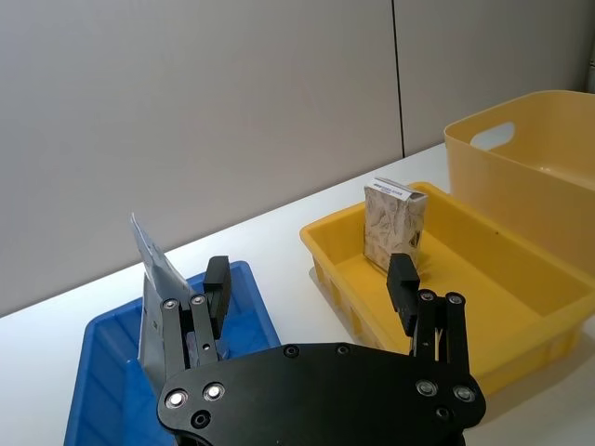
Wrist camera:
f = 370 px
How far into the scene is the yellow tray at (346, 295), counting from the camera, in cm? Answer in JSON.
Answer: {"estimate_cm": 34.0}
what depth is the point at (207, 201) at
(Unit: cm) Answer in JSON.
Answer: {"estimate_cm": 57.2}
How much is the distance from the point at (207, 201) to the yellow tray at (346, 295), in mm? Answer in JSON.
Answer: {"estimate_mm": 314}
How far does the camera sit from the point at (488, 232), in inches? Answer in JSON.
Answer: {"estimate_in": 15.0}
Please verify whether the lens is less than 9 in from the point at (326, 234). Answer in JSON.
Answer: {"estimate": false}
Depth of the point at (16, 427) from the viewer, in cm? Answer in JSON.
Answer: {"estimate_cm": 36.8}
